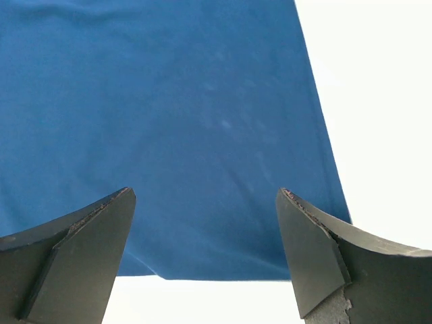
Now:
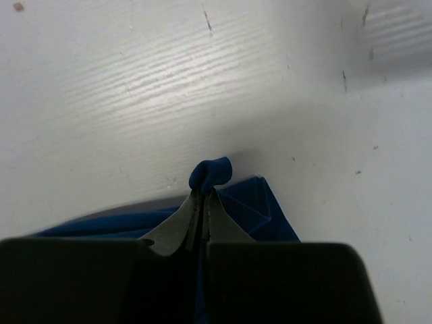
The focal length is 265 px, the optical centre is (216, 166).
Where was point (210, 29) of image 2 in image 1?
out of view
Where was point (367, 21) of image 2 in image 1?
out of view
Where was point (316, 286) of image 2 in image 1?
on the gripper
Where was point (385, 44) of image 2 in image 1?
out of view
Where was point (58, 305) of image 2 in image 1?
on the gripper
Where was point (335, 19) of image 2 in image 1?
out of view
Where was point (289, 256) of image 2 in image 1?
on the gripper
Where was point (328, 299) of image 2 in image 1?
on the gripper
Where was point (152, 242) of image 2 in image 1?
on the gripper
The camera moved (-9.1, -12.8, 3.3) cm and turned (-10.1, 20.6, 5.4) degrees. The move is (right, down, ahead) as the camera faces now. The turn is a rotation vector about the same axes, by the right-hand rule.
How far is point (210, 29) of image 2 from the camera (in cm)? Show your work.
Match in image 1: out of view, so can't triangulate
Depth: about 18.0 cm
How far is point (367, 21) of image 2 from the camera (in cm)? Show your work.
Match in image 1: out of view, so can't triangulate
Depth: about 17.9 cm
